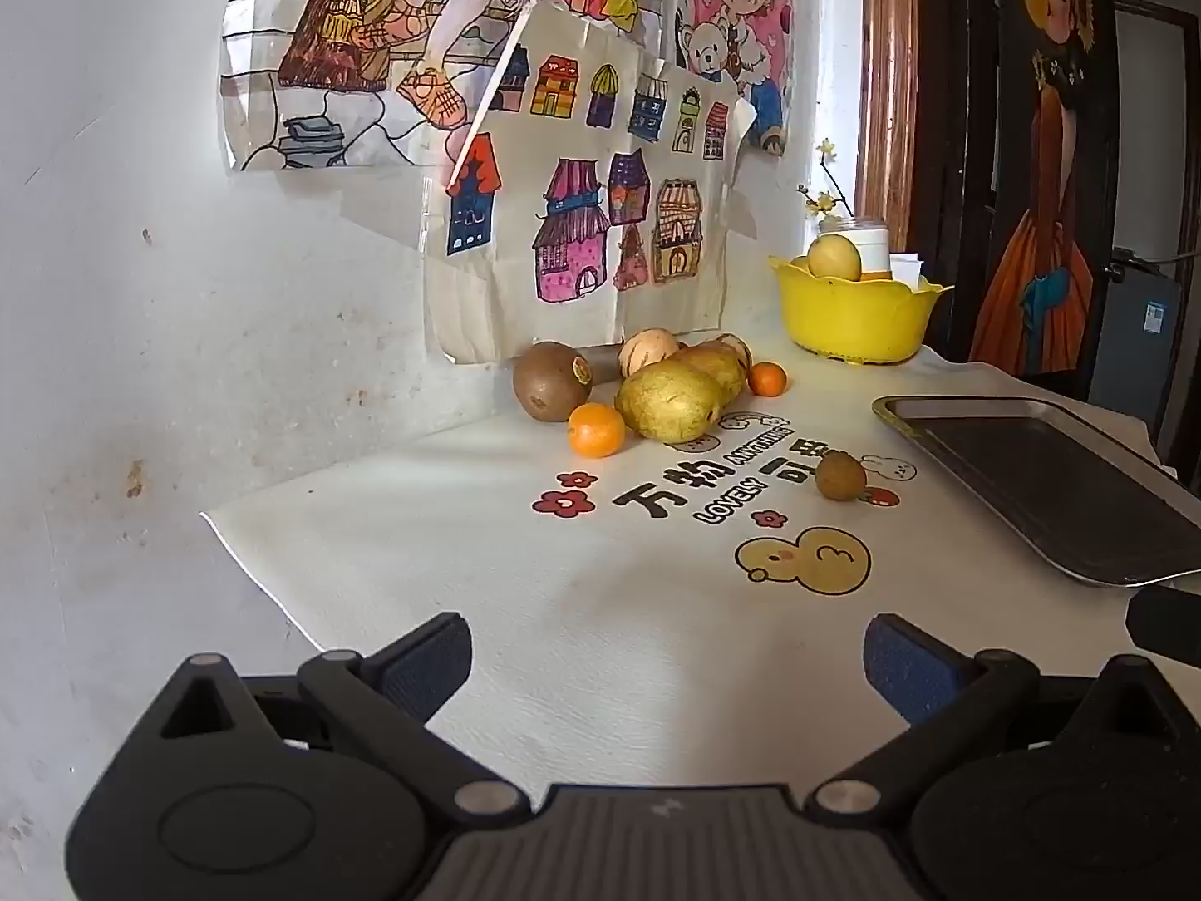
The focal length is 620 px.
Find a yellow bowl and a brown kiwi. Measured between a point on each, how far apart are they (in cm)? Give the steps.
Yellow bowl: at (834, 318), depth ~ 63.3 cm
Brown kiwi: at (553, 378), depth ~ 40.7 cm
Difference across the image ~ 27.5 cm
Depth difference = 63.3 - 40.7 = 22.6 cm
Distance = sqrt(difference across the image**2 + depth difference**2) = sqrt(27.5**2 + 22.6**2) = 35.6 cm
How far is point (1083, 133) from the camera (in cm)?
101.9
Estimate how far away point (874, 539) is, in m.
0.304
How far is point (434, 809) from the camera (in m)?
0.057
